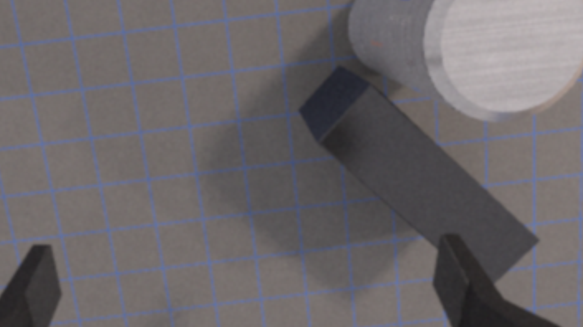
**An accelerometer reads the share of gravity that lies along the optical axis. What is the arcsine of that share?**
About 74 deg.

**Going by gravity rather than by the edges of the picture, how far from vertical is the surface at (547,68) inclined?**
About 90 deg.

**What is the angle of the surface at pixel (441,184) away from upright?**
About 90 deg.

